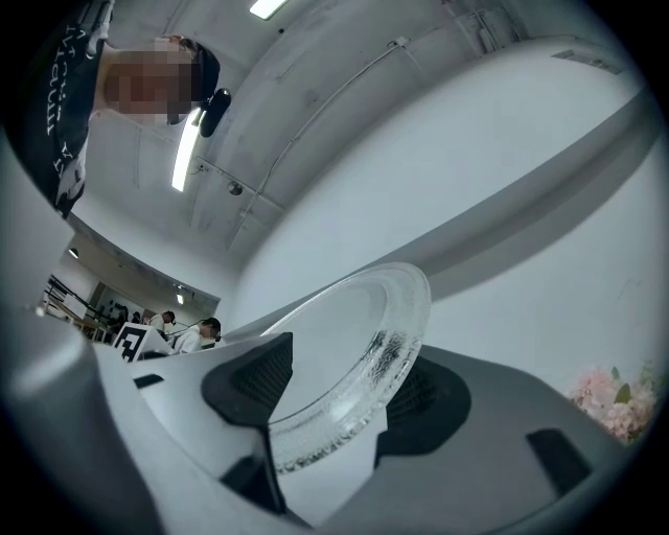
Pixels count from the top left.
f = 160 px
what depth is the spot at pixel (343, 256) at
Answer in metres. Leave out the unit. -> 0.70
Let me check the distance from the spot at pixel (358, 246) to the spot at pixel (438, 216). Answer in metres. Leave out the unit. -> 0.33
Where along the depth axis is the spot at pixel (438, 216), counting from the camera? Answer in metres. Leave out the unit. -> 0.43
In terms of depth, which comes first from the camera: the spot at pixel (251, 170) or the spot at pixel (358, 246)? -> spot at pixel (358, 246)
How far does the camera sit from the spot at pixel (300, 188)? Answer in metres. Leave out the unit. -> 1.97
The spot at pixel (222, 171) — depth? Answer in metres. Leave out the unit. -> 1.77
